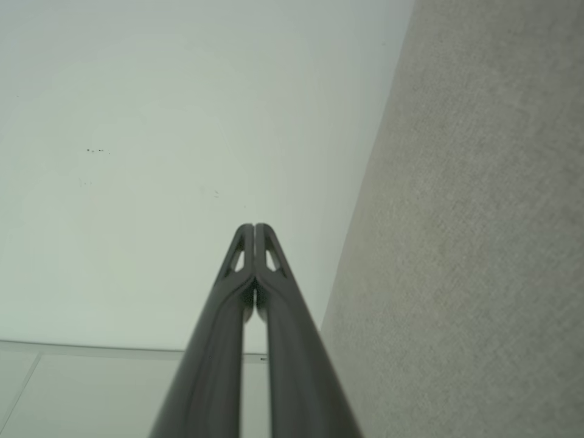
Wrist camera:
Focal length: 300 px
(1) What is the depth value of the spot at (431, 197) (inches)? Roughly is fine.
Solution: 10 in
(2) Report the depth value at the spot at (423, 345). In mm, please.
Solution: 260 mm
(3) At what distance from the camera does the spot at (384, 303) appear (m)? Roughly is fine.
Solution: 0.34 m
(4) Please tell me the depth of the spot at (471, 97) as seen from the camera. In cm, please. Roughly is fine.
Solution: 22 cm
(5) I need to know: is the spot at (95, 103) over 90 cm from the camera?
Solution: no
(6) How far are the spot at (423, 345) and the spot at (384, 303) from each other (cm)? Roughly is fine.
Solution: 8 cm
